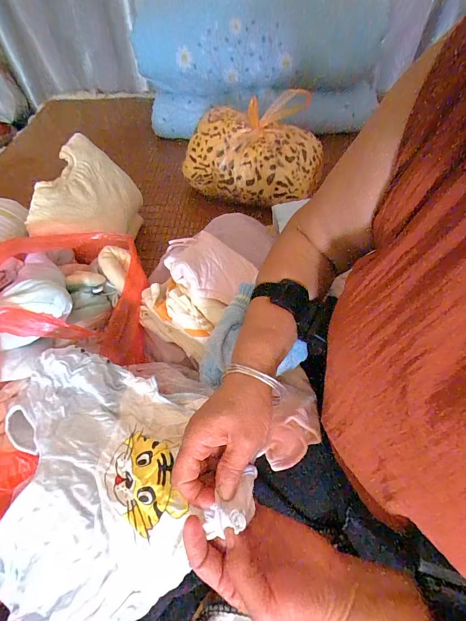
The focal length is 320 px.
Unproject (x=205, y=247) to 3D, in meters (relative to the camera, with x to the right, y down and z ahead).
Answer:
(-0.044, -0.100, 0.514)

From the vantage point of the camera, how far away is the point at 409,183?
234 mm

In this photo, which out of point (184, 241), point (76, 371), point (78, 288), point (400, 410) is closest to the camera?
point (400, 410)

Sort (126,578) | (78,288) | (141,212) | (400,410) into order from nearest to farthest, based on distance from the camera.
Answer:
(400,410) → (126,578) → (78,288) → (141,212)

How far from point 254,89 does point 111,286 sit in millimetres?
927

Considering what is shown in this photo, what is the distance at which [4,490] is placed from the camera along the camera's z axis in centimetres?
38.7

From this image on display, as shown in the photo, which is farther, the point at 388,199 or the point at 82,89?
the point at 82,89

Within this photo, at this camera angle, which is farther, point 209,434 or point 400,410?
point 209,434

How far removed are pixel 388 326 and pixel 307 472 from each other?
8.48 inches

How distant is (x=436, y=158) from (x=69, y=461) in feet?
1.346

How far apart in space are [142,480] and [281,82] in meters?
1.253

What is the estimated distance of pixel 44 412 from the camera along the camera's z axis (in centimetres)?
37.5

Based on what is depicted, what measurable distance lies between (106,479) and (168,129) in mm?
1265

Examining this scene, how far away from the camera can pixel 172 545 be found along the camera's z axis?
308 mm

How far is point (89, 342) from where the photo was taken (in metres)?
0.492

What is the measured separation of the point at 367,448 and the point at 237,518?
127mm

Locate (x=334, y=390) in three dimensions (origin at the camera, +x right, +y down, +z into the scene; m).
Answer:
(0.100, 0.079, 0.318)

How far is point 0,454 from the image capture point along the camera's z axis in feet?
1.304

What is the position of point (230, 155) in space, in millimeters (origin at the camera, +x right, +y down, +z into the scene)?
(-6, -386, 802)

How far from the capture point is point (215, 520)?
10.56 inches

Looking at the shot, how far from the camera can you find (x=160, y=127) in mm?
1216

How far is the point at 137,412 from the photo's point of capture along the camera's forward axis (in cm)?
38.8

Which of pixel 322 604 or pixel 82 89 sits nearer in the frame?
pixel 322 604
